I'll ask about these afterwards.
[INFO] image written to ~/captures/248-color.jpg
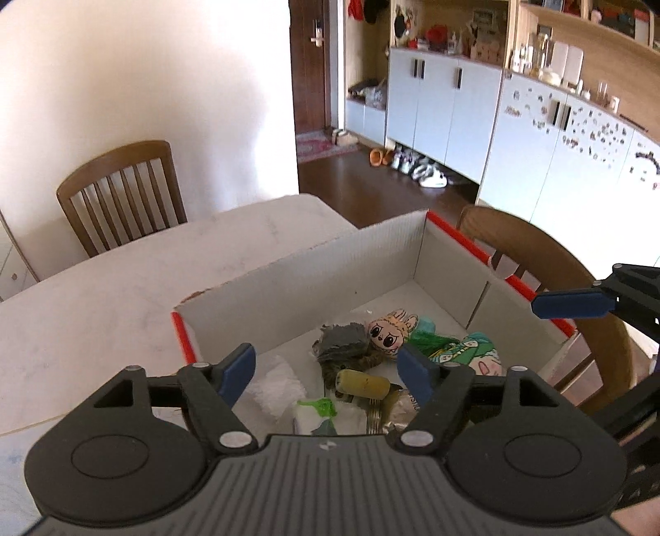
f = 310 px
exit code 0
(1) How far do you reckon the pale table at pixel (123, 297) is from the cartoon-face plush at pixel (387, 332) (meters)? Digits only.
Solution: 0.369
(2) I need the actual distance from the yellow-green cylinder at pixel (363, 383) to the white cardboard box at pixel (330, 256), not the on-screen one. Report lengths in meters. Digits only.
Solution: 0.122
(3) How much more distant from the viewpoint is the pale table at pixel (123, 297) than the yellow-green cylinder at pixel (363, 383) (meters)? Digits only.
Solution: 0.129
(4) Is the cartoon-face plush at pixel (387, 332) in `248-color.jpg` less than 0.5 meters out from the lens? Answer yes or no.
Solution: Yes
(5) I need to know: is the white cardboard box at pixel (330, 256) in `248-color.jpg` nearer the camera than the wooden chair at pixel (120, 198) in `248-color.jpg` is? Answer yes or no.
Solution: Yes
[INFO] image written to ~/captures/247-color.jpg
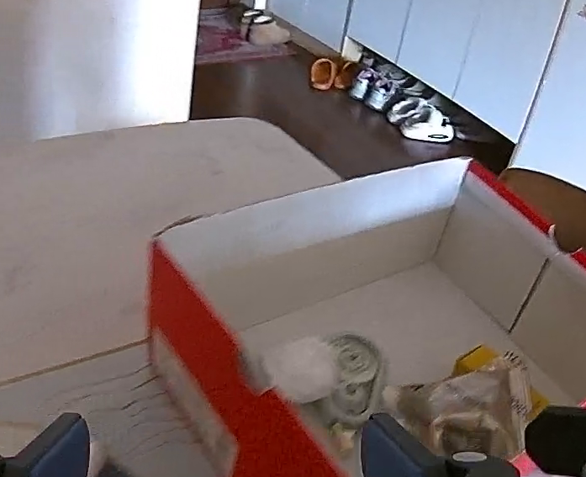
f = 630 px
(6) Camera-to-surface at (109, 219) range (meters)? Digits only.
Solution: 0.530
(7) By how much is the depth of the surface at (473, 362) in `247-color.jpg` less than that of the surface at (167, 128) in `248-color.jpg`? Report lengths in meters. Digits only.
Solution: 0.502
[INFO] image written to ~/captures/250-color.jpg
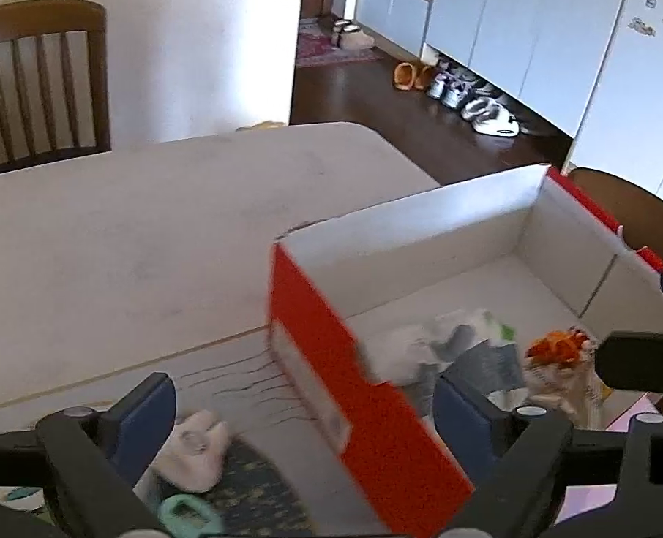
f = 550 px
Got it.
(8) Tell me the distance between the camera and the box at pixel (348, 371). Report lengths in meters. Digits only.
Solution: 0.309
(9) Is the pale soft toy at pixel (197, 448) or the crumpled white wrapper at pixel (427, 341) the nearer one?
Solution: pale soft toy
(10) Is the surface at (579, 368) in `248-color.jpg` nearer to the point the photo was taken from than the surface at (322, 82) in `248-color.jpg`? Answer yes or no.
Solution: Yes
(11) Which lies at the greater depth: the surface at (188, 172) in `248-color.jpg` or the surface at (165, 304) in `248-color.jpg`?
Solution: surface at (188, 172) in `248-color.jpg`
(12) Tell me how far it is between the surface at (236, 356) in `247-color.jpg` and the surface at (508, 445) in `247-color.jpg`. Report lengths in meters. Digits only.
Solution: 0.176
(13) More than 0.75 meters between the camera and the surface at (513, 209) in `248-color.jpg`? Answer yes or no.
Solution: Yes
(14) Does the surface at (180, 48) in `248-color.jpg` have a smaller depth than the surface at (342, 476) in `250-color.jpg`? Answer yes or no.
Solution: No
